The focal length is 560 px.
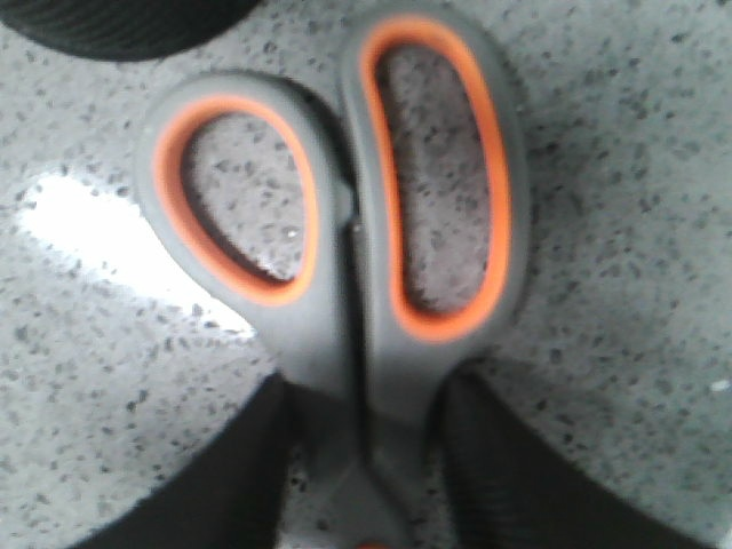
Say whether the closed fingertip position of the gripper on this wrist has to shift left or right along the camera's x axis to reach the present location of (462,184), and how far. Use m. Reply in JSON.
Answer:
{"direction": "right", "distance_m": 0.019}

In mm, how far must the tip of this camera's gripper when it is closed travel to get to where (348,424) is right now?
6

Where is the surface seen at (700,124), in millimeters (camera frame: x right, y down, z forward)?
(72, -30, 123)

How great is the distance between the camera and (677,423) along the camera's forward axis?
13.0 centimetres

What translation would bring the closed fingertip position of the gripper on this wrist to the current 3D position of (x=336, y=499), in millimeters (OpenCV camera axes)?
(-8, 18, 1)

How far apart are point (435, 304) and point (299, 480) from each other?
1.89 inches

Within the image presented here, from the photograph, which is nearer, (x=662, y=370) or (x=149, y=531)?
(x=149, y=531)

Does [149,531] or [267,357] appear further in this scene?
[267,357]

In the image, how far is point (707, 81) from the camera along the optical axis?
0.123 m

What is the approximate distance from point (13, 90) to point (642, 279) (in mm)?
144

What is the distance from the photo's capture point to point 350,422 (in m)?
0.114

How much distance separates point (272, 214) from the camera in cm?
12.0

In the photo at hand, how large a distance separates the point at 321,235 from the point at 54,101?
0.066m

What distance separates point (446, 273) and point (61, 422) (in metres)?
0.094

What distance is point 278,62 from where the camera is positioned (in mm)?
119

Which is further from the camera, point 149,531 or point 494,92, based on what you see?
point 494,92

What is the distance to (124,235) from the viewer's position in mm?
123

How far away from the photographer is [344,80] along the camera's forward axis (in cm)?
11.1

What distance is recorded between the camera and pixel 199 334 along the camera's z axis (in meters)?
0.127

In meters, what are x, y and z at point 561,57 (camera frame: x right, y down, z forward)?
(0.041, -0.044, 0.122)

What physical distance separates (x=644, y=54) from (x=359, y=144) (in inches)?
2.60

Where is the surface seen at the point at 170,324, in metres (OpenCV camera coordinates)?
(-0.045, 0.014, 0.127)

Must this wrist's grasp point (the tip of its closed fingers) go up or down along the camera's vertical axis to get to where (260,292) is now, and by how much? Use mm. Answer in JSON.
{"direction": "up", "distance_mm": 26}

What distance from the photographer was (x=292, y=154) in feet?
0.383

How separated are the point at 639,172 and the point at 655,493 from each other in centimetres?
7.4
